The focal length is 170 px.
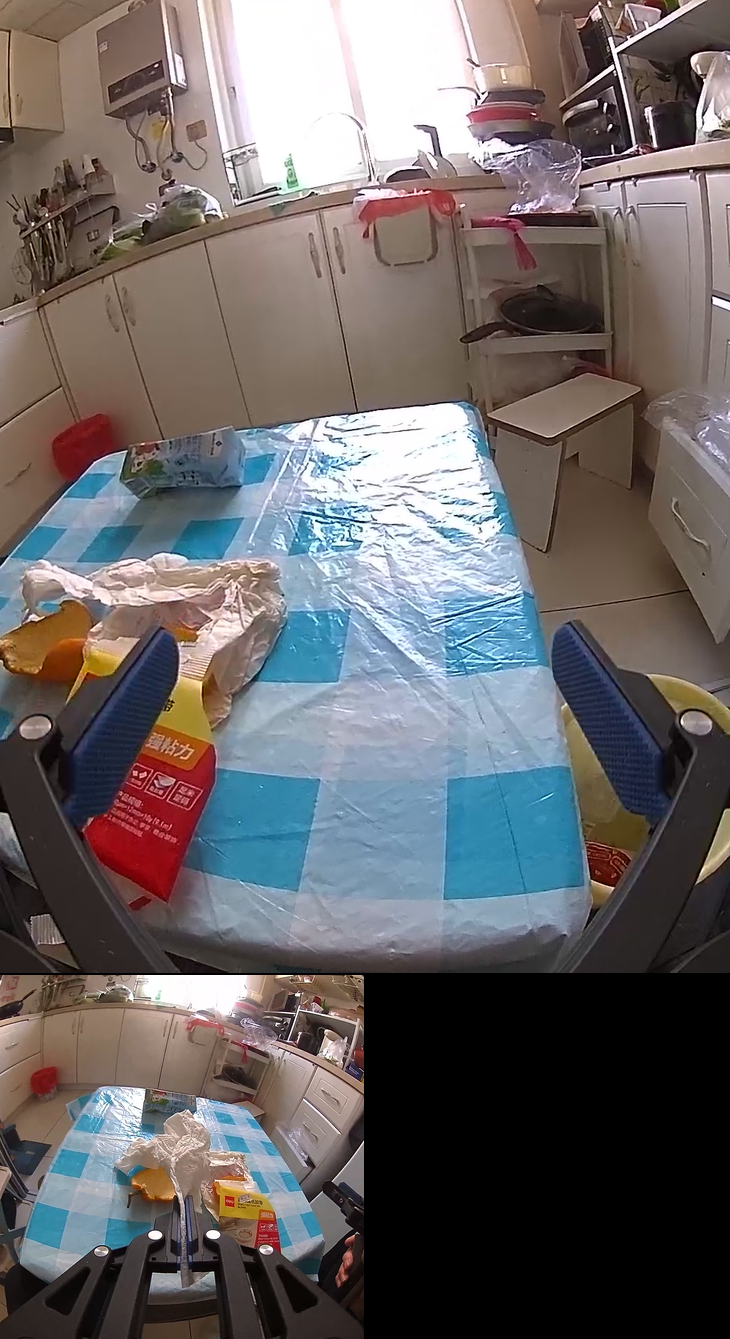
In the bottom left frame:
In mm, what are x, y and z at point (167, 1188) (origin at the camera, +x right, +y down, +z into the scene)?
(-20, 43, 237)

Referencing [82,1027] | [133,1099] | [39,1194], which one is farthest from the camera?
[82,1027]

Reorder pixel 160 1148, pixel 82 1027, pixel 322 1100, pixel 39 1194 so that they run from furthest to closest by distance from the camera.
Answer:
1. pixel 82 1027
2. pixel 322 1100
3. pixel 39 1194
4. pixel 160 1148

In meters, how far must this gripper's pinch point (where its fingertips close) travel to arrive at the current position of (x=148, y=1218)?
0.10

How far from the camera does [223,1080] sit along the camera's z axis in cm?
111.0

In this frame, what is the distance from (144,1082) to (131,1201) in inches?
51.70

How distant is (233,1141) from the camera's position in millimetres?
396

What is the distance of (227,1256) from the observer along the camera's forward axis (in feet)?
0.20

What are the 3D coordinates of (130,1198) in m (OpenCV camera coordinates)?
(-0.064, 0.052, 0.205)

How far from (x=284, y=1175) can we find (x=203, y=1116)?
257 mm

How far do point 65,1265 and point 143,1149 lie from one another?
186mm

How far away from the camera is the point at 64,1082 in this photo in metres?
1.17

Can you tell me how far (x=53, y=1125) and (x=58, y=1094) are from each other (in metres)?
0.49

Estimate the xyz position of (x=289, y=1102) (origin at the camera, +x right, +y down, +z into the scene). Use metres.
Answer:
(0.662, -0.337, 0.879)

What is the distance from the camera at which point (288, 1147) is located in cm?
78.5

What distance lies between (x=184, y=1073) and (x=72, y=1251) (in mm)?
1394

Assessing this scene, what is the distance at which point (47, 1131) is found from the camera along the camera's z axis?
2.746ft

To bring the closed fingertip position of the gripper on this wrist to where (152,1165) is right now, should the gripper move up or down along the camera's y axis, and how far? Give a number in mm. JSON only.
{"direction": "up", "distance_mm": 22}

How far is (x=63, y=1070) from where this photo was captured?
3.568ft

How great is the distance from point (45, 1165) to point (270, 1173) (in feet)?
3.10

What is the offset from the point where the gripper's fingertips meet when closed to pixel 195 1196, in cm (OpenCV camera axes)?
(1.2, -0.5, 0.0)

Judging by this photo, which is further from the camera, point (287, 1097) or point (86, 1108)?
point (287, 1097)

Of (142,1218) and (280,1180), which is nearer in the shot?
(142,1218)

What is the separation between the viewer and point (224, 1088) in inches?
45.82

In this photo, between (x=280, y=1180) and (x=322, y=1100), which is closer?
(x=280, y=1180)

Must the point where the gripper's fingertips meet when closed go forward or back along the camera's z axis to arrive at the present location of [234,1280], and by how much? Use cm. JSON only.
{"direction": "back", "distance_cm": 8.3}

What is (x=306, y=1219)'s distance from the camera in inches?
10.23
